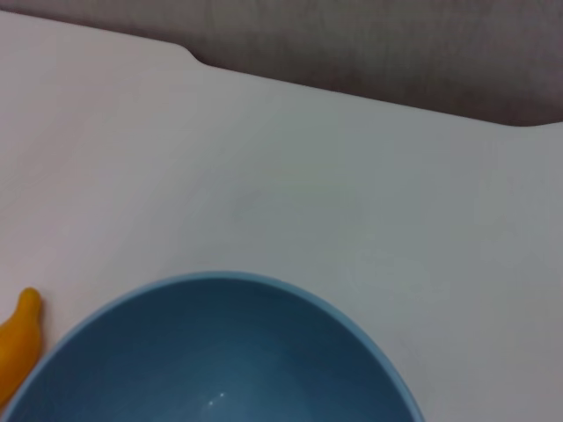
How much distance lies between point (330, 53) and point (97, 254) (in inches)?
10.92

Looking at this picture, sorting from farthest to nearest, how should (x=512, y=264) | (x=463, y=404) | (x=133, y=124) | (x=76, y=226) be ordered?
1. (x=133, y=124)
2. (x=76, y=226)
3. (x=512, y=264)
4. (x=463, y=404)

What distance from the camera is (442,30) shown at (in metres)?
0.443

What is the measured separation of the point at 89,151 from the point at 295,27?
0.218 metres

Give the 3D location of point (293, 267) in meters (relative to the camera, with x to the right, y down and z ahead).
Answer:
(0.004, 0.039, 0.371)

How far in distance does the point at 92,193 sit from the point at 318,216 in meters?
0.190

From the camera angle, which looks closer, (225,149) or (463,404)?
(463,404)

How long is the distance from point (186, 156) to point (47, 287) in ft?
0.503

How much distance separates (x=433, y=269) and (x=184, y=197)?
20.0 centimetres

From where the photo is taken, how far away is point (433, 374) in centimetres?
31.0

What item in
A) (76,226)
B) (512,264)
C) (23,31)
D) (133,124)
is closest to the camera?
(512,264)

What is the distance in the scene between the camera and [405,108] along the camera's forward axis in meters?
0.472

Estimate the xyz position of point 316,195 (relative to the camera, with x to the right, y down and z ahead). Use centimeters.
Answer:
(2.2, -1.3, 41.5)

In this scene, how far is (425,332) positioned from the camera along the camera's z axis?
0.327 m

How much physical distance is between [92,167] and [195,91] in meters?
0.127

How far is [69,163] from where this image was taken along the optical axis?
1.546 ft

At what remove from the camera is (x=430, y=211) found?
1.285ft

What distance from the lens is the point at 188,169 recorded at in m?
0.451

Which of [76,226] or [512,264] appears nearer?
[512,264]

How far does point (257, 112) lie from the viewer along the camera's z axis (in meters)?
0.492

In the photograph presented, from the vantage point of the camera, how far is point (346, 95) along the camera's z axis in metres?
0.497

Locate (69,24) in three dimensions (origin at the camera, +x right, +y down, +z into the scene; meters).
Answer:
(-0.252, -0.219, 0.624)

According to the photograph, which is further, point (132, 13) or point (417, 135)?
point (132, 13)
